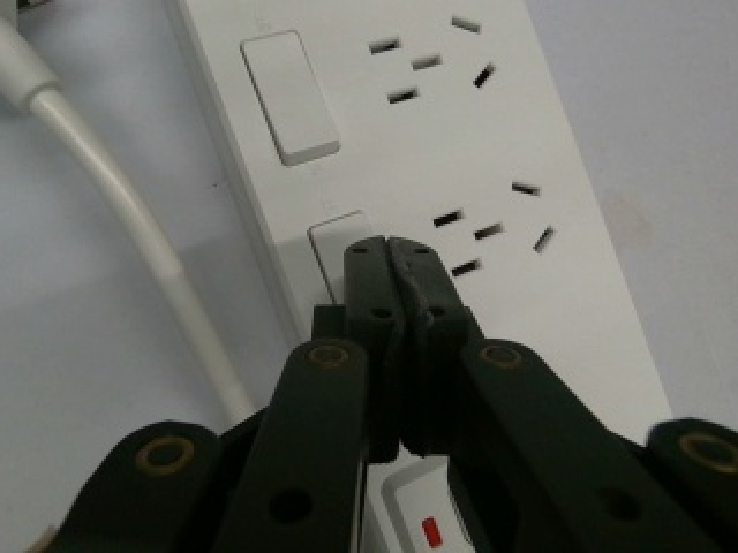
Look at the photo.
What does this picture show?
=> A black gripper with its fingers closed is held over a white power strip lying on a pale surface.
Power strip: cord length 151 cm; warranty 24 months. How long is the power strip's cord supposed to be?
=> 151 cm
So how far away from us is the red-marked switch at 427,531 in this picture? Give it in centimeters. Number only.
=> 11.0
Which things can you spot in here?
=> A white power strip with sockets and switches, a white cord and a black gripper.
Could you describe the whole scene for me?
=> A white power strip with slotted sockets and switches lies at an angle on a pale surface, with a thick white cord to its left. A dark gripper reaches in from the bottom with its fingertips together, covering part of the strip. Below the fingers, a switch with a small red mark peeks out.
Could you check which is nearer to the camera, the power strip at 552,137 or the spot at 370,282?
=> spot at 370,282
